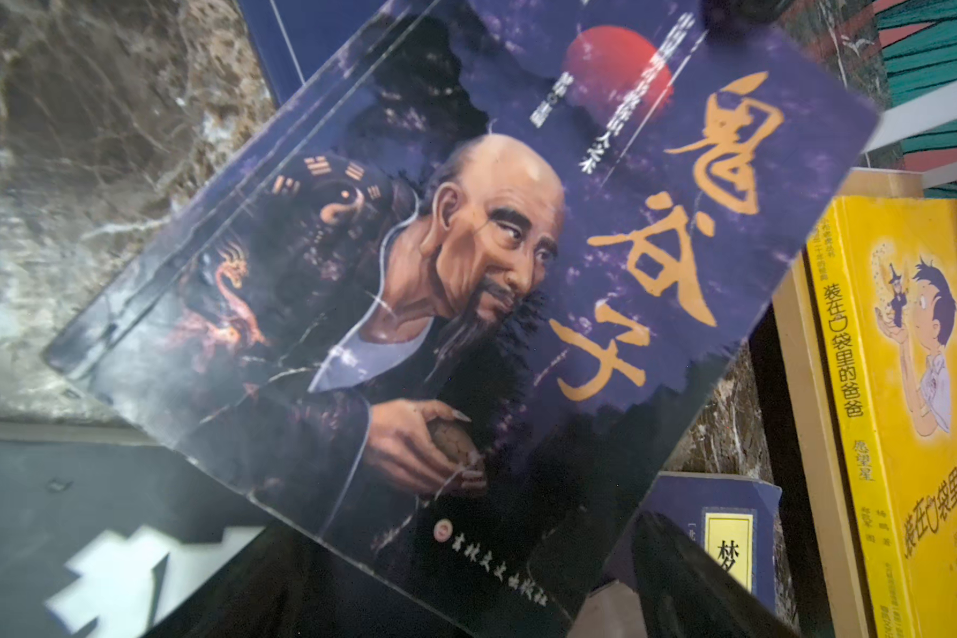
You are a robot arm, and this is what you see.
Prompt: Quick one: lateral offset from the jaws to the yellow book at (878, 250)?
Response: Right: 0.209 metres

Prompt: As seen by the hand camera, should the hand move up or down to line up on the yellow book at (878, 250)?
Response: Up

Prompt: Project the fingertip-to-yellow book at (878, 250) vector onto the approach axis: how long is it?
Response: 0.115 metres

